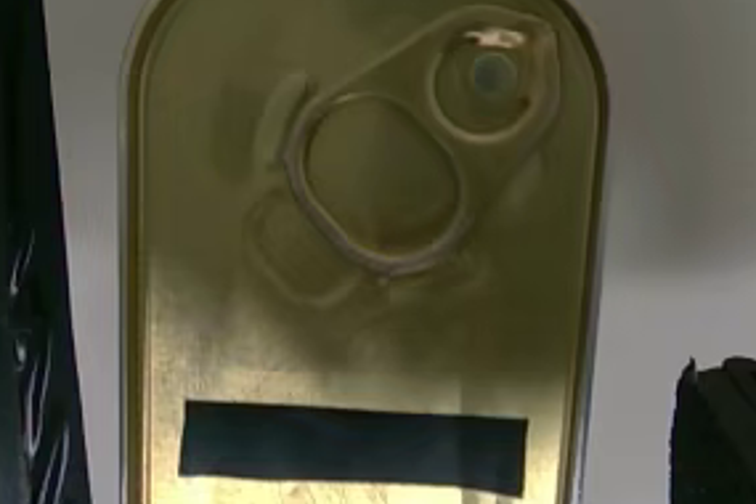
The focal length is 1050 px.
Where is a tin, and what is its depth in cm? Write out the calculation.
Position in the image: (362, 332)
Edge pixels: (120, 338), (591, 367)
Apparent size = sqrt((591 - 120)^2 + (367 - 338)^2) = 472 px
True size ≈ 5.8 cm
Distance from the camera = focal length * true size / apparent size = 1050 * 5.8 / 472 = 12.9 cm
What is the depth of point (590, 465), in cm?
17.7
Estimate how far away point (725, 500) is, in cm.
10.2
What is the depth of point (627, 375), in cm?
17.3
